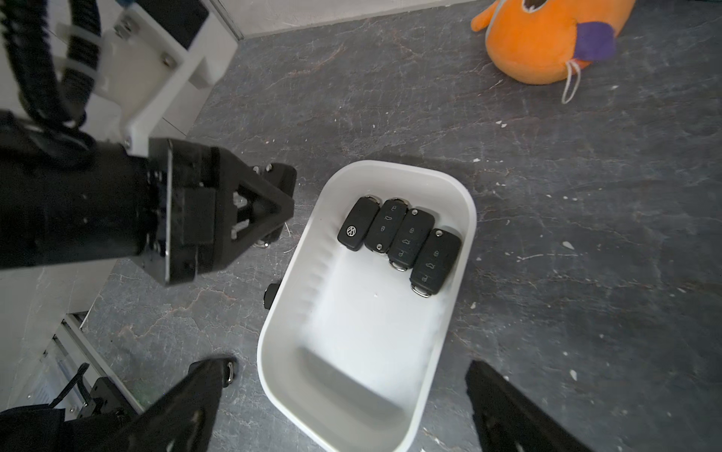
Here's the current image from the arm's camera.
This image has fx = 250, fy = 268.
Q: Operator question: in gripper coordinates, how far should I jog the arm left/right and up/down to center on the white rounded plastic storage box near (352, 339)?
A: 0.4 centimetres to the right / 14.5 centimetres down
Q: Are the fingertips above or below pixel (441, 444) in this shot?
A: above
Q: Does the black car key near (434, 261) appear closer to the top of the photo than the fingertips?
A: yes
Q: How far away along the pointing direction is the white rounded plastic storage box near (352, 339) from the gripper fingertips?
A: 13.8 centimetres
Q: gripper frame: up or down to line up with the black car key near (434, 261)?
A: down
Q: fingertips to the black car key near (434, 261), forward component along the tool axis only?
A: 15.7 centimetres
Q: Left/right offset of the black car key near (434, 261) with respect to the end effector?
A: 8.9 centimetres to the right
